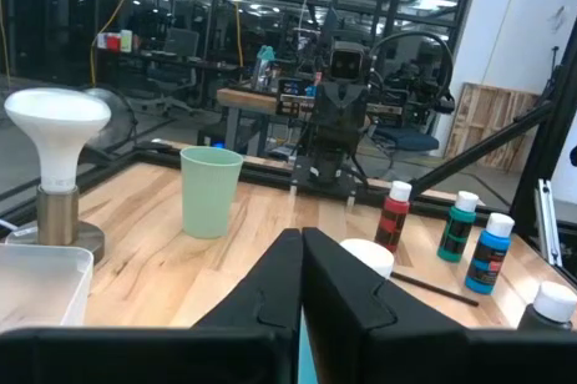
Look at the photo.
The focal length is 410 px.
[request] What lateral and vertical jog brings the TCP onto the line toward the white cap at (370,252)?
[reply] right: 4.1 centimetres; down: 5.1 centimetres
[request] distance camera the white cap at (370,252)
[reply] 20.3 centimetres
